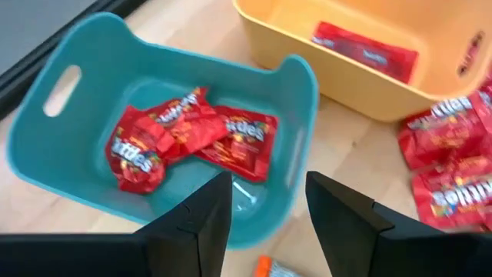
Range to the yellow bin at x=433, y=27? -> Approx. 0.256 metres.
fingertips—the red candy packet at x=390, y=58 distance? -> Approx. 0.231 metres.
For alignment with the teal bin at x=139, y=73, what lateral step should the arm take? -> 0.125 metres to the left.
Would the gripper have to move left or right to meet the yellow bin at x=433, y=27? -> Right.
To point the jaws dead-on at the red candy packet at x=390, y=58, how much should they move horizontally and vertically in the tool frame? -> 0.139 metres to the right; 0.048 metres up.
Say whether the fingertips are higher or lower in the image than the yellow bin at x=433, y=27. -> Lower.
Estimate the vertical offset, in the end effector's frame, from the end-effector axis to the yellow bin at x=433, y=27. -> 0.079 metres up.
